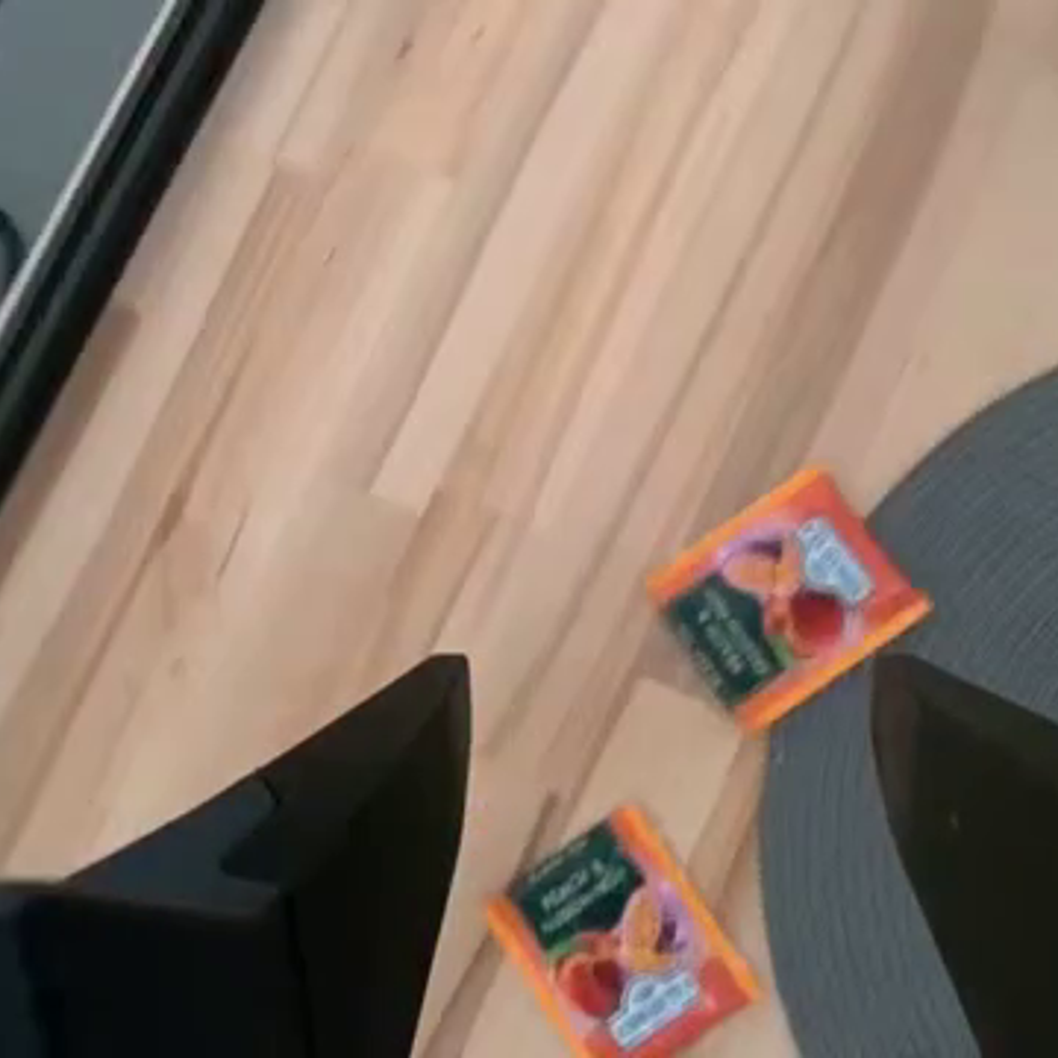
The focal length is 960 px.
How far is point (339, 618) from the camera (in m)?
0.349
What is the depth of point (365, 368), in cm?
36.2
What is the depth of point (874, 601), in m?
0.323
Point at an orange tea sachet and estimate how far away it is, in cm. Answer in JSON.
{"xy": [789, 598], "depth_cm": 32.8}
